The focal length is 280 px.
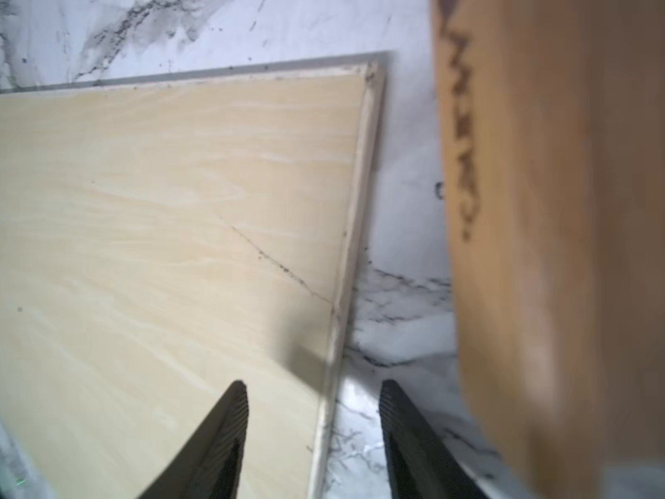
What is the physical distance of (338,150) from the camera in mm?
92

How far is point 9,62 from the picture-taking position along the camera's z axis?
193 mm

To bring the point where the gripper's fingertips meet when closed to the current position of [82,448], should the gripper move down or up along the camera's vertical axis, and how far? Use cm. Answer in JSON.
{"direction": "down", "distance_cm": 8.6}

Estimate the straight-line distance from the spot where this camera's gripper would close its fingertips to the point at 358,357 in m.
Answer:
0.020

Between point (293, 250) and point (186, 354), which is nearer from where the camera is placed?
point (293, 250)

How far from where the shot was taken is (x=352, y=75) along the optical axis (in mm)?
88

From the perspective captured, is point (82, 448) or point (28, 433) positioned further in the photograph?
point (28, 433)

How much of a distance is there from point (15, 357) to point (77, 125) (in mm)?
219

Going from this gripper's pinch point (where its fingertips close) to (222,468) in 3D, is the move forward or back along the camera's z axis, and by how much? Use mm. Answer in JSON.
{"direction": "back", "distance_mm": 23}

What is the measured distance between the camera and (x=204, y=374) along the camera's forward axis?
0.422 feet

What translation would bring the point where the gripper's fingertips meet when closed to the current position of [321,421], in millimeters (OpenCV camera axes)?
(1, 11, 8)

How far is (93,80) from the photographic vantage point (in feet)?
0.489

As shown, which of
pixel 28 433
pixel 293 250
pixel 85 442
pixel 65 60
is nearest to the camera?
pixel 293 250

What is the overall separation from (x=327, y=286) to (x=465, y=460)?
2.48 inches

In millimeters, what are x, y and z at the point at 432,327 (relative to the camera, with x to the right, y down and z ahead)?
(30, 22, 86)

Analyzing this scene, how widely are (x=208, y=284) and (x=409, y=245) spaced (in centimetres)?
8.7

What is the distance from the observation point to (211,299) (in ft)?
0.398

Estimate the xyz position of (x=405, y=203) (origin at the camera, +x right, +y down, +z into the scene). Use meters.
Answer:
(0.022, -0.013, 0.086)

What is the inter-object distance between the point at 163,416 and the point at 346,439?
107 mm

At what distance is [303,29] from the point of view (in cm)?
9.3

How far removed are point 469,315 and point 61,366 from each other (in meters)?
0.270

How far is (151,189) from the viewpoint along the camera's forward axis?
13.2 centimetres

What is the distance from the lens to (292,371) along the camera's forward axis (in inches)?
4.21

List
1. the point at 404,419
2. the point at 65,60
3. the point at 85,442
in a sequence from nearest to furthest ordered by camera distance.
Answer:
the point at 404,419 → the point at 65,60 → the point at 85,442

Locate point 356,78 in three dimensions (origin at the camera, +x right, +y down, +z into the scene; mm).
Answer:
(7, -50, 87)

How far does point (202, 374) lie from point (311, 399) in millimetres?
58

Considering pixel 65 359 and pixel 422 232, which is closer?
pixel 422 232
